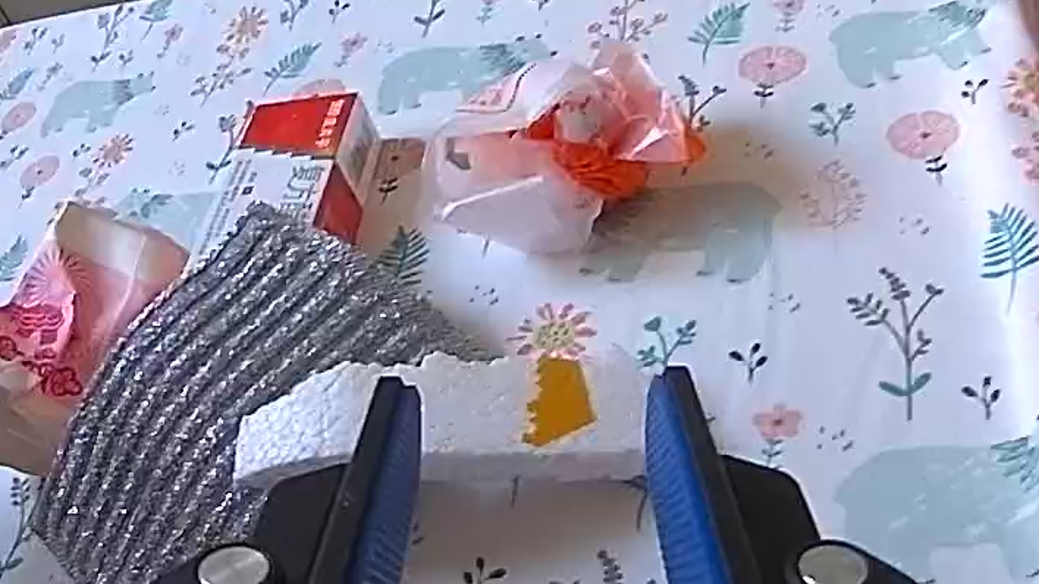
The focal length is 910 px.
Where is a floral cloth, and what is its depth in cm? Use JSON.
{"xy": [873, 282], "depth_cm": 22.8}
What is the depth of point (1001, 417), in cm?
18.9
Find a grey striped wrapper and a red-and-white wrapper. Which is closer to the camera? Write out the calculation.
Grey striped wrapper: at (140, 486), depth ≈ 20.2 cm
Red-and-white wrapper: at (555, 143), depth ≈ 24.9 cm
Comparison: 20.2 < 24.9
Answer: grey striped wrapper
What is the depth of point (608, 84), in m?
0.254
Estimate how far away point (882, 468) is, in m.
0.189
